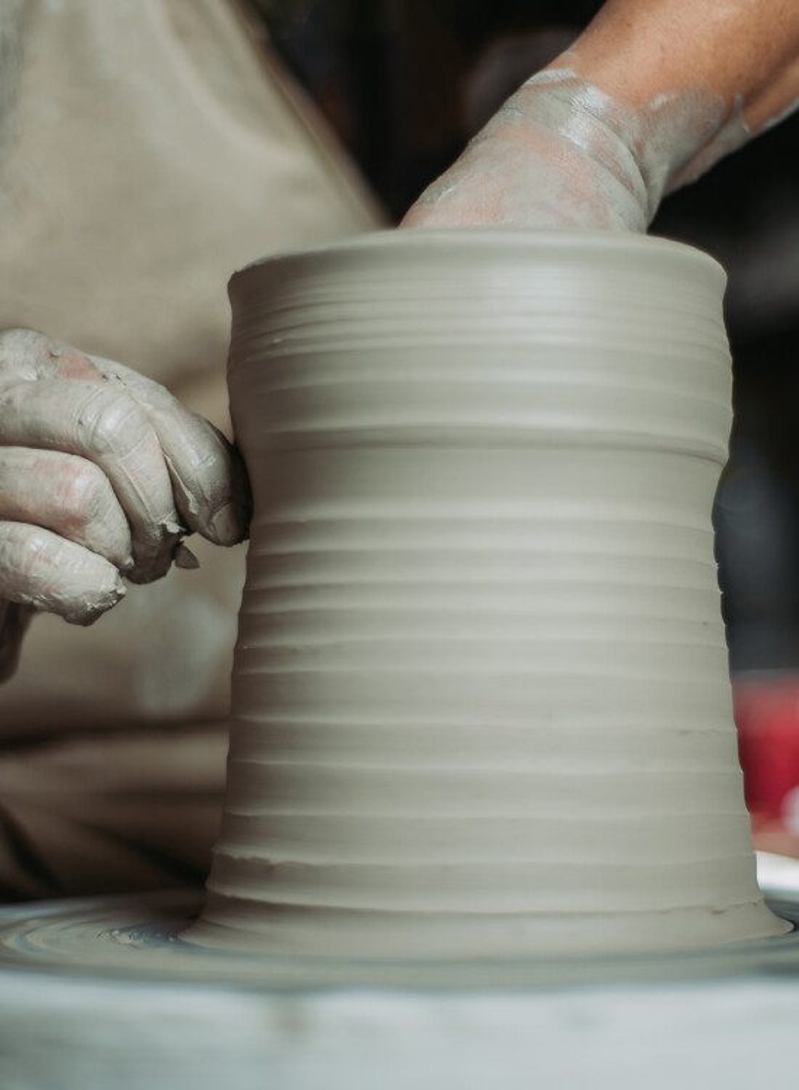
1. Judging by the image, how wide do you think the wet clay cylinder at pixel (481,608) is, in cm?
14.7 cm.
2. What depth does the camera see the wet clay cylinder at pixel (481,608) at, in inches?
28.6 in.
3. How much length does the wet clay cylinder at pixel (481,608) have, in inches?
8.9 in.
